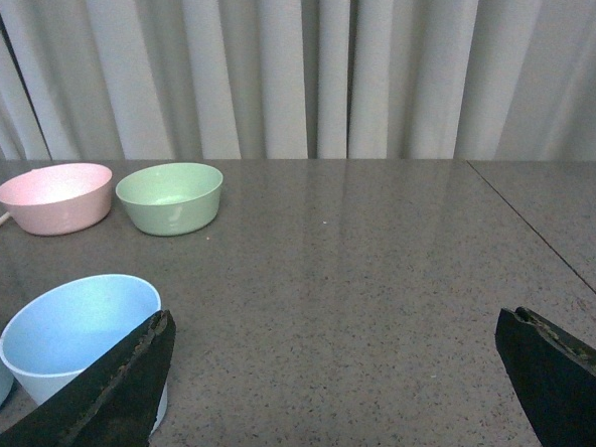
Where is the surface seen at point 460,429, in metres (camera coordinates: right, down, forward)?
(0.096, 0.121, 0.233)

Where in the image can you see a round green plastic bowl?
[171,197]

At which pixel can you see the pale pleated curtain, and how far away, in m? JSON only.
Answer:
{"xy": [373, 62], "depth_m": 0.566}

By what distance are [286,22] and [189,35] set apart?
13.5 centimetres

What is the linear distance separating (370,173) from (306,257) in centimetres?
22.8

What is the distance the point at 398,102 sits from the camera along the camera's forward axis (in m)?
0.626

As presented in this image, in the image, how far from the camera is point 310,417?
0.241 metres

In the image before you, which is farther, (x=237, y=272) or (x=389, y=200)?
(x=389, y=200)

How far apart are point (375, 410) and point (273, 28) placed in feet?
1.610

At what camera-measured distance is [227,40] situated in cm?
56.8

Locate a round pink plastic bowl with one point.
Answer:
(54, 197)

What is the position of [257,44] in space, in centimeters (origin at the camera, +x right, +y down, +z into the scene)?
(-5.9, -25.9, 58.1)

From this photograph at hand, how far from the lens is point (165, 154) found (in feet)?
2.110

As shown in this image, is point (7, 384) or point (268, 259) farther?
point (268, 259)

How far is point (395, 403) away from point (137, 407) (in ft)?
0.681

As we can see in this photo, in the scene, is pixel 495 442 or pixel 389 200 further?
pixel 389 200

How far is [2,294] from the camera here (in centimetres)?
34.6

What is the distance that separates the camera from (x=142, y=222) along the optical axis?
1.370 feet

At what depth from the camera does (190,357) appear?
282mm

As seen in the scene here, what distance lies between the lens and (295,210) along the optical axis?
478mm
